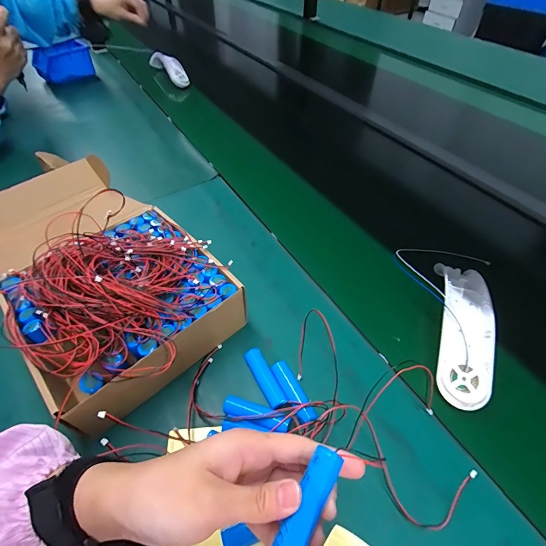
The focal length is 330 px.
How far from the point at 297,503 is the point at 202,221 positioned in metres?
0.442

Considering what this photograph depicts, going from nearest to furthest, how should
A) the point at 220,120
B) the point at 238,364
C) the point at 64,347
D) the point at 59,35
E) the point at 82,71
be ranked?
the point at 64,347 < the point at 238,364 < the point at 59,35 < the point at 82,71 < the point at 220,120

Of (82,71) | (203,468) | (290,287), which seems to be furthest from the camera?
(82,71)

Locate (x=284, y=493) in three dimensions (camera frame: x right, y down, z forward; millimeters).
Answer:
(7, 132, 197)

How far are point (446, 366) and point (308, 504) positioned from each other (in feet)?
0.746

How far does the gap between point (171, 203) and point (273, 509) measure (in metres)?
0.496

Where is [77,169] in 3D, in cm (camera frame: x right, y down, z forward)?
(-33.3, -17.7, 55.7)

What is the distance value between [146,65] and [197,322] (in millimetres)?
1019

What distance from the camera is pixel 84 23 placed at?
83.3 cm

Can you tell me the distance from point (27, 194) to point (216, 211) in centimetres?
30.1

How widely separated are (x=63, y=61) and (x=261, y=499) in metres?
1.144

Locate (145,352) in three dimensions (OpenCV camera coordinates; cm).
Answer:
(-11.9, 7.4, 30.5)

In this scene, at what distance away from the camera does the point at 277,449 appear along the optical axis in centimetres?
21.3

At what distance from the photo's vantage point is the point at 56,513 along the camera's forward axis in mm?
207

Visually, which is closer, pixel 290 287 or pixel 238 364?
pixel 238 364

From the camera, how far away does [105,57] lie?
3.191 feet

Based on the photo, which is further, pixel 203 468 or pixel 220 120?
pixel 220 120

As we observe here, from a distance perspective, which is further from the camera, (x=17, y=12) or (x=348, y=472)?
(x=17, y=12)

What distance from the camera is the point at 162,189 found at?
2.005 feet

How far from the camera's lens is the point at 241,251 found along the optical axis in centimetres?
49.9

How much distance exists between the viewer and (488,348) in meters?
0.359

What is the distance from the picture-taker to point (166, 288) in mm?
340

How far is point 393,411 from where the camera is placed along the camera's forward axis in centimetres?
33.1
